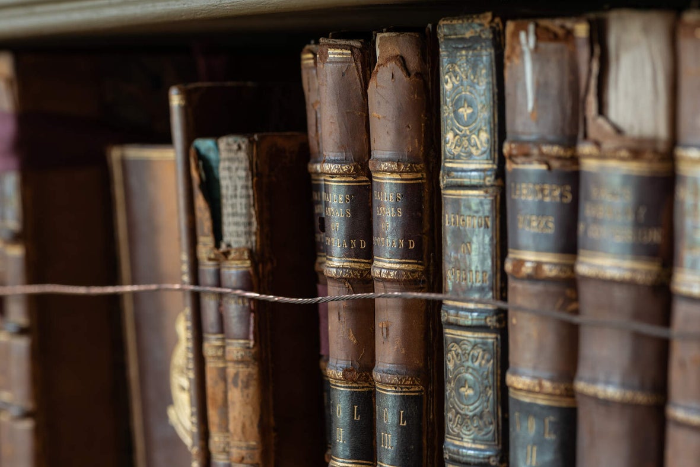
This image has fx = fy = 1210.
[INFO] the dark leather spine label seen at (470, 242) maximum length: 0.039 meters
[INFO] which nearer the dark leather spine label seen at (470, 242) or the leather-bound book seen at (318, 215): the dark leather spine label
